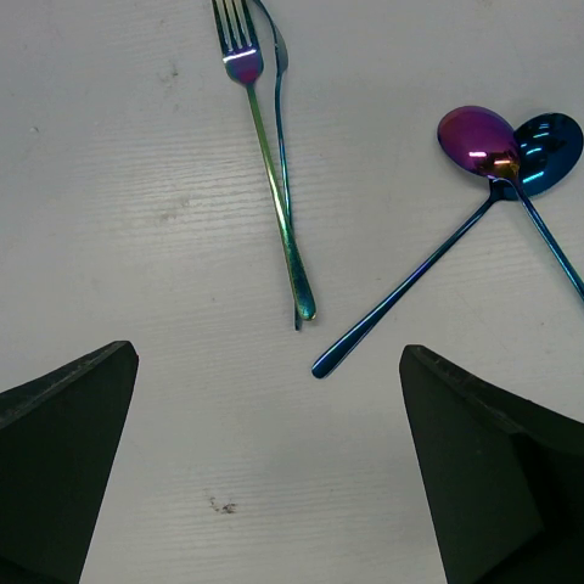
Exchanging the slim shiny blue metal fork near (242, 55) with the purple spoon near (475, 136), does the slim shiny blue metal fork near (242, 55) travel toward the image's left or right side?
Right.
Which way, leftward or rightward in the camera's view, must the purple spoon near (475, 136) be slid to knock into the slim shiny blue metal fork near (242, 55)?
Leftward.
